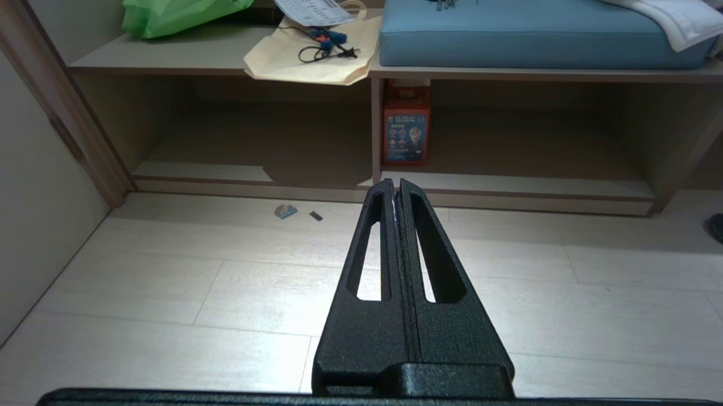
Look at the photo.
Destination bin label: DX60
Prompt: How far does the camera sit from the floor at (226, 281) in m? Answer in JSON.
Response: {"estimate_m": 0.938}

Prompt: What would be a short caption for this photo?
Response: Gripper facing a low shelf unit

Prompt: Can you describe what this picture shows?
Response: A black gripper points across a pale floor toward a low shelf unit with a red box inside and a blue cushion, a green bag and a cloth bag with a cable on top.

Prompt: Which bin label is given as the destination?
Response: The destination bin label is DX60.

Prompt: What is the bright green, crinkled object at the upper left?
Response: It looks like a plastic bag.

